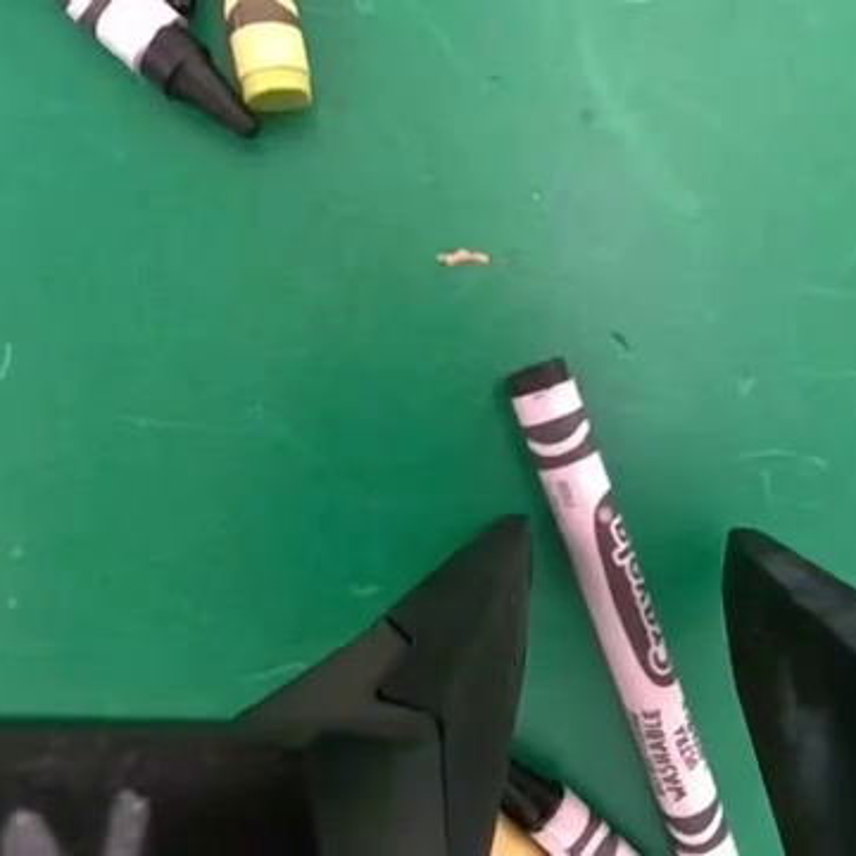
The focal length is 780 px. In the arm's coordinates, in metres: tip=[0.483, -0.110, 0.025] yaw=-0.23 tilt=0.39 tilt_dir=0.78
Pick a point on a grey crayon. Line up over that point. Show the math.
Grey crayon: pixel (607, 593)
Where the gripper would land: (610, 562)
Offset right in the image ≈ -0.004 m
Offset up in the image ≈ -0.002 m
Image right, in the arm's axes = (cos(yaw), sin(yaw)) = (cos(-0.23), sin(-0.23)) = (0.974, -0.228)
Image up, in the arm's axes = (-sin(yaw), cos(yaw)) = (0.228, 0.974)
Move = offset right × image right + offset up × image up = -0.004 × (0.974, -0.228) + (-0.002) × (0.228, 0.974) = (-0.004, -0.001) m
Target = tip + move = (0.483, -0.110) + (-0.004, -0.001) = (0.479, -0.111) m
Distance to move = √((-0.004)² + (-0.001)²) = 0.004 m
Lined up before moving (within 0.02 m)? 0.004 < 0.02, so yes
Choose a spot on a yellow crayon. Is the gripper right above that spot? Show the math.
Yellow crayon: pixel (267, 55)
Where the gripper would land: (610, 562)
Offset right in the image ≈ -0.044 m
Offset up in the image ≈ 0.062 m
Image right, in the arm's axes = (cos(yaw), sin(yaw)) = (cos(-0.23), sin(-0.23)) = (0.974, -0.228)
Image up, in the arm's axes = (-sin(yaw), cos(yaw)) = (0.228, 0.974)
Move = offset right × image right + offset up × image up = -0.044 × (0.974, -0.228) + 0.062 × (0.228, 0.974) = (-0.029, 0.070) m
Target = tip + move = (0.483, -0.110) + (-0.029, 0.070) = (0.454, -0.040) m
Distance to move = √((-0.029)² + 0.070²) = 0.076 m
Lined up (within 0.02 m)? 0.076 ≥ 0.02, so no
